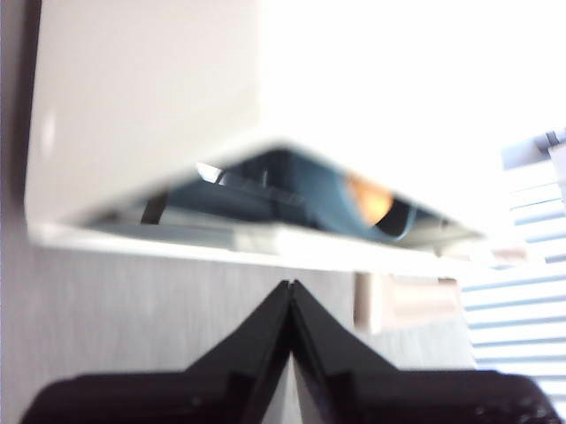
the surface at <341, 156> distance to camera = 15.0 cm.
the surface at <230, 86> distance to camera = 12.7 cm.
the surface at <57, 380> distance to camera = 23.8 cm.
the surface at <404, 167> distance to camera = 19.4 cm.
the surface at <330, 110> distance to camera = 14.3 cm.
the surface at <60, 36> distance to camera = 21.9 cm.
the surface at <261, 314> range from camera = 10.5 cm.
